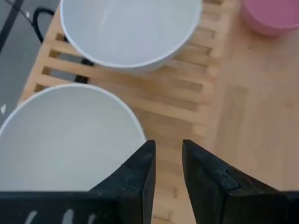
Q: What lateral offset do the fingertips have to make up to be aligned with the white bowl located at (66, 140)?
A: I'd say 10.1 cm to the left.
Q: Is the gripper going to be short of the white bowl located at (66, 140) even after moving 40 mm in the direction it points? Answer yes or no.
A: yes
